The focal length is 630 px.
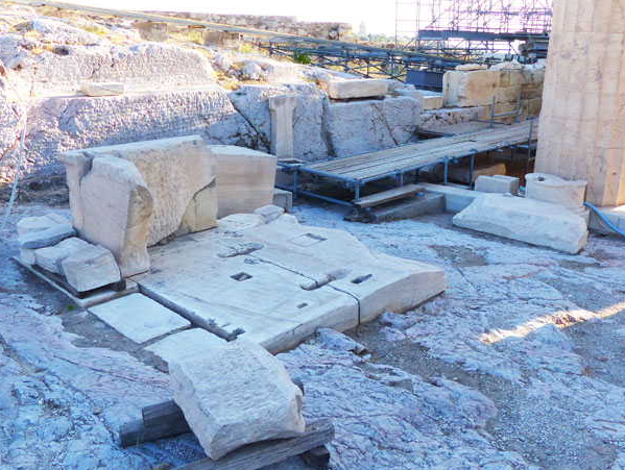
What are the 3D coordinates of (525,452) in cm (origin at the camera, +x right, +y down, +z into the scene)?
(109, 112, 319)

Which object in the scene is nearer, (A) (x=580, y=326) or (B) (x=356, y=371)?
(B) (x=356, y=371)

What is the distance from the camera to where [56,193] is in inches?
266

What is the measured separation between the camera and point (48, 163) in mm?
6815

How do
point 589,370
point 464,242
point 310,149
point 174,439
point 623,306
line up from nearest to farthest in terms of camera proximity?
point 174,439 < point 589,370 < point 623,306 < point 464,242 < point 310,149

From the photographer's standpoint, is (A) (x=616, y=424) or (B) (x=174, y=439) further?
(A) (x=616, y=424)

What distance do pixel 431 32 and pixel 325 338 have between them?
57.7 feet

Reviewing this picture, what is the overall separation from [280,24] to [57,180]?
458 inches

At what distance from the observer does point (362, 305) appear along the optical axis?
4605mm

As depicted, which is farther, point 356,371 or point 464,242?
point 464,242

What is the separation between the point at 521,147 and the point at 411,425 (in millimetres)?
7362

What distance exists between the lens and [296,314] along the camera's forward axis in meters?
4.38

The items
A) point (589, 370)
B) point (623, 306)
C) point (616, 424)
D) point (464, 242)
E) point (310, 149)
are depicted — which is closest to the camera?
point (616, 424)

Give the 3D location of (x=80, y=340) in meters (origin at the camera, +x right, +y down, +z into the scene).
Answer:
(-1.53, 0.70, 4.17)

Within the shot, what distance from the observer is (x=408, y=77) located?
13585 millimetres

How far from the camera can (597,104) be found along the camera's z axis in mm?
7378

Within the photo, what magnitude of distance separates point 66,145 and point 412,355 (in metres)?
4.60

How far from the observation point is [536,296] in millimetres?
5223

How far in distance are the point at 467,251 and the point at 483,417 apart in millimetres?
3180

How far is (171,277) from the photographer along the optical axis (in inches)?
196

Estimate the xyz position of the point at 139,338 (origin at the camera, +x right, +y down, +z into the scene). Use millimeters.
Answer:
(-1148, 685, 4169)

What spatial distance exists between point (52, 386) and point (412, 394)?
194cm

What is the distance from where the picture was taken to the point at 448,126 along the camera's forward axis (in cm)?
1080
